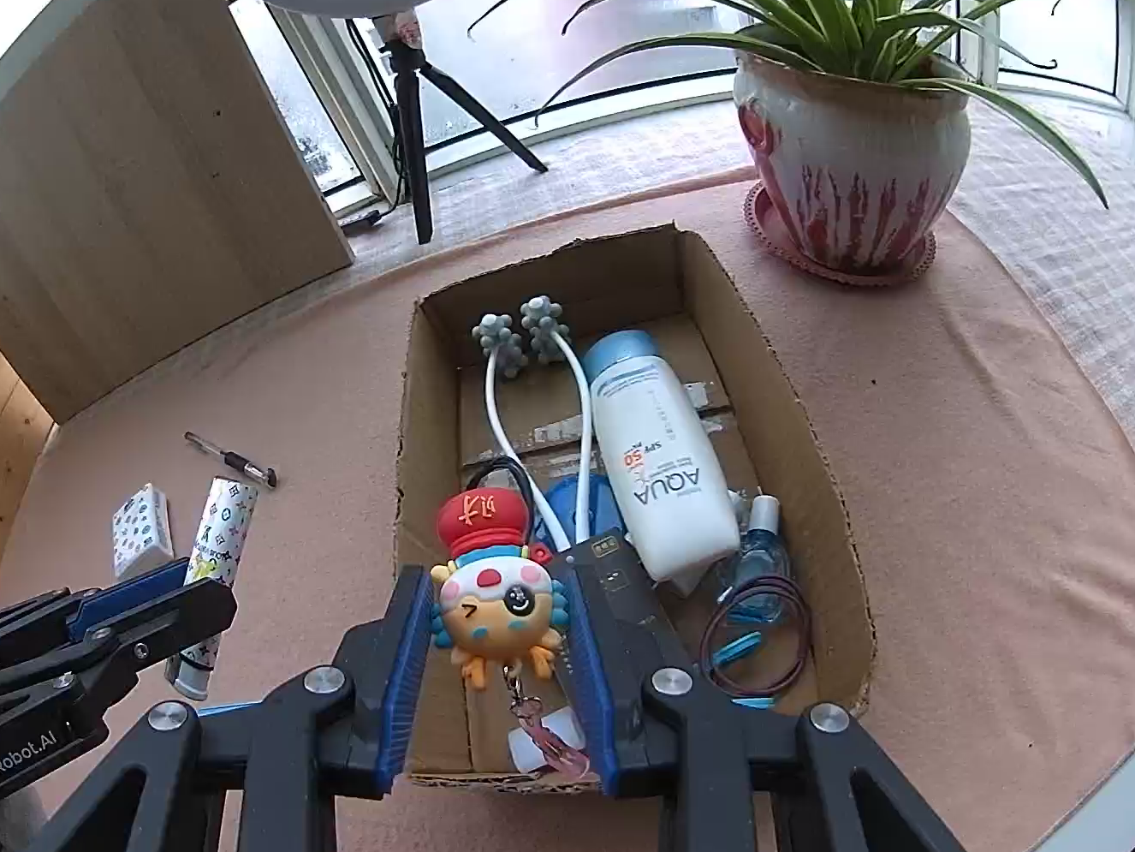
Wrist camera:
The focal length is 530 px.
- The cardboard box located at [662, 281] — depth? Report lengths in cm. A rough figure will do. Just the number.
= 29
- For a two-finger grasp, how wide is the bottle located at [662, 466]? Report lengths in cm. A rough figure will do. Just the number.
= 4
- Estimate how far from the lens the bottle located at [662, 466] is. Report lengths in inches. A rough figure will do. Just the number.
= 8
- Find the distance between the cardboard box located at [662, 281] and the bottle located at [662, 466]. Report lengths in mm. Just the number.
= 143
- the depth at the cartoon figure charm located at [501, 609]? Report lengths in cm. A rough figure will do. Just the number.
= 10
